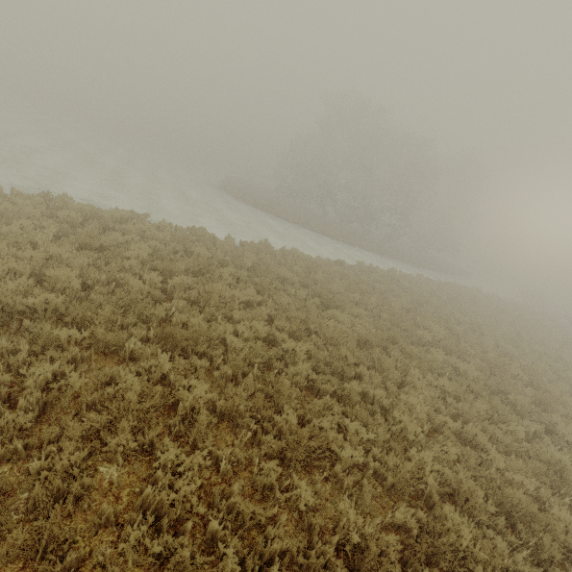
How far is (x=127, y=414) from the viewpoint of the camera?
4090 millimetres

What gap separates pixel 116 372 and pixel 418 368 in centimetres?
762

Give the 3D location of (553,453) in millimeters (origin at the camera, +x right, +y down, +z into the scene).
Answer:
(6397, 4004, 7407)

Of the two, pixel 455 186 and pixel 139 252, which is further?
pixel 455 186

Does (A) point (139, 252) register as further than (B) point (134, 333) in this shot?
Yes

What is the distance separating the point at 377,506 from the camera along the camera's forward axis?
4.87 m

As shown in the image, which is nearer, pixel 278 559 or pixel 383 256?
pixel 278 559

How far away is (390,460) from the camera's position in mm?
5389

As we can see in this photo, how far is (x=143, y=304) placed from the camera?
6.56 m

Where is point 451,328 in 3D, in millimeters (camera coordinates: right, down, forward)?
(8087, 2069, 15107)

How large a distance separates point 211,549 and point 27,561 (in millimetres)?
1756

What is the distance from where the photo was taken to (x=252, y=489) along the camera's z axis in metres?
4.35

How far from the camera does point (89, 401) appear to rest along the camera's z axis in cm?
443

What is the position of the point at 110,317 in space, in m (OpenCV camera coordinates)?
(-3.63, 0.65, 6.32)

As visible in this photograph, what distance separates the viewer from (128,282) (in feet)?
25.0

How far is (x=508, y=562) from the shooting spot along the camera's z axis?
4.55m

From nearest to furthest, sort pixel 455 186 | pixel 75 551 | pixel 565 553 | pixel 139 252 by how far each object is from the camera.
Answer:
pixel 75 551
pixel 565 553
pixel 139 252
pixel 455 186

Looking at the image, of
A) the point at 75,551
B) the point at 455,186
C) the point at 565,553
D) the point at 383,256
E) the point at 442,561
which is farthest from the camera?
the point at 455,186

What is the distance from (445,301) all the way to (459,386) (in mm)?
14553

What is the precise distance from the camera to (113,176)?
21.8 meters

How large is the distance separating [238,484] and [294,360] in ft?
10.8

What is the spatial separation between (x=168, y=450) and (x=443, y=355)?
9.78 m
